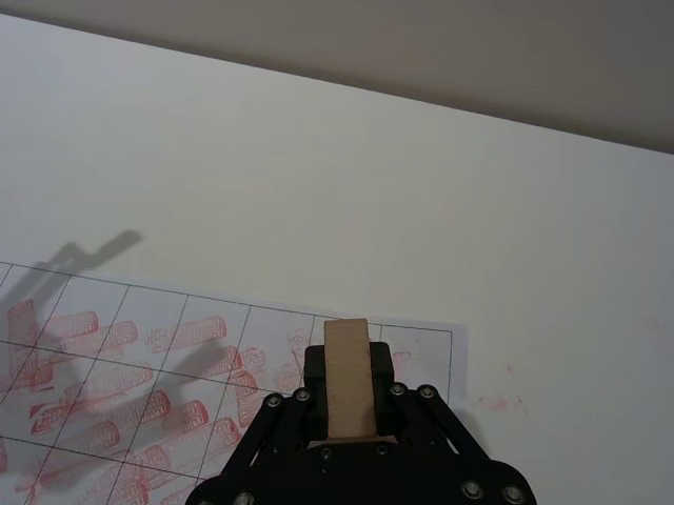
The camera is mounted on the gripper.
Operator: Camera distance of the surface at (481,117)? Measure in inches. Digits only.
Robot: 9.1
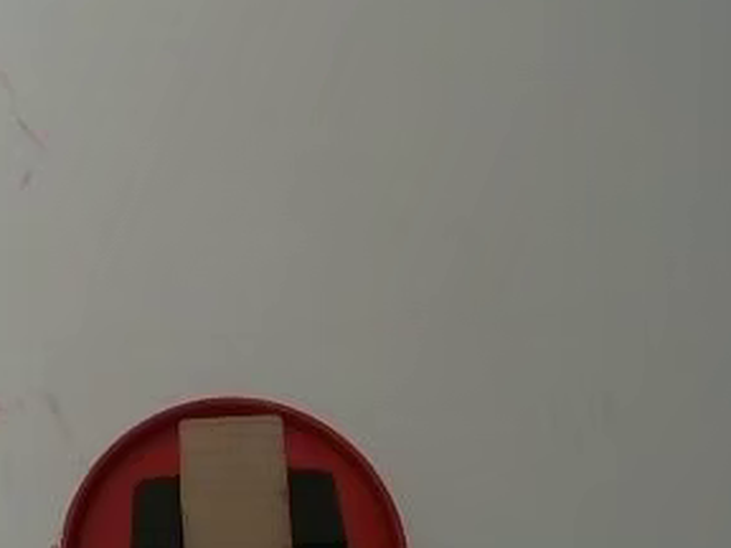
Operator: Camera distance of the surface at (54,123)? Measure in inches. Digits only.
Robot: 9.6
